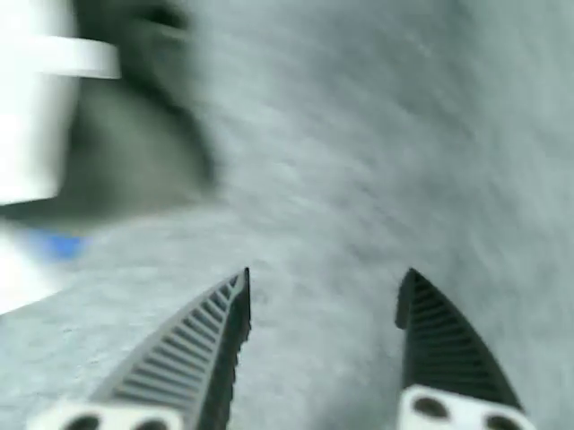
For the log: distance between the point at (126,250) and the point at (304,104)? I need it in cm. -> Somewhere around 11.0 cm.
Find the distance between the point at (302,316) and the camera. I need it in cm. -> It's about 22.9 cm away.
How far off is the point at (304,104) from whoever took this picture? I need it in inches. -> Roughly 7.1 in.
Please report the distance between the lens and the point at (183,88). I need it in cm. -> Depth: 16.7 cm.
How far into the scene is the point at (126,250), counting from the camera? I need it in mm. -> It's about 200 mm away.
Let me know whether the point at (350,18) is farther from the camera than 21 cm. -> no
